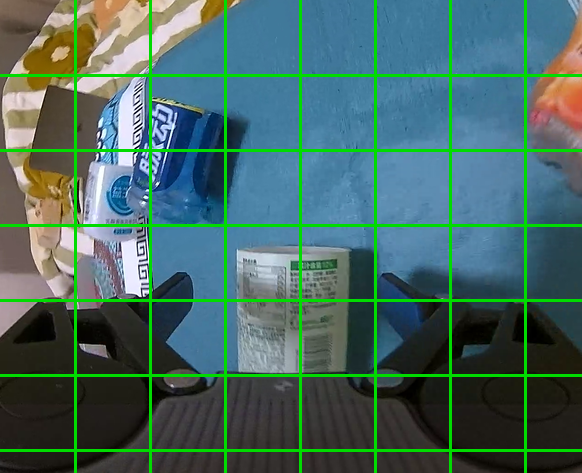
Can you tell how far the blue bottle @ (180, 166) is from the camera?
22.7 cm.

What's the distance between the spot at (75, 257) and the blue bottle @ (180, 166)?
93.0 cm.

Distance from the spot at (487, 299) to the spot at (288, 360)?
10.7 cm.

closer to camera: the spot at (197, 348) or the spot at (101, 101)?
The spot at (197, 348).

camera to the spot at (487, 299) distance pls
16.0 cm.

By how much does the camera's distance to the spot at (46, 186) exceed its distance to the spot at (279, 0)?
72.2 cm.

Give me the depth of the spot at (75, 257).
93.3 cm.

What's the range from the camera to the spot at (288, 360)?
15.8 cm.

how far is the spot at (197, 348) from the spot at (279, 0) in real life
30.4 cm.

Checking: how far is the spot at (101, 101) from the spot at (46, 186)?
41.1 cm.

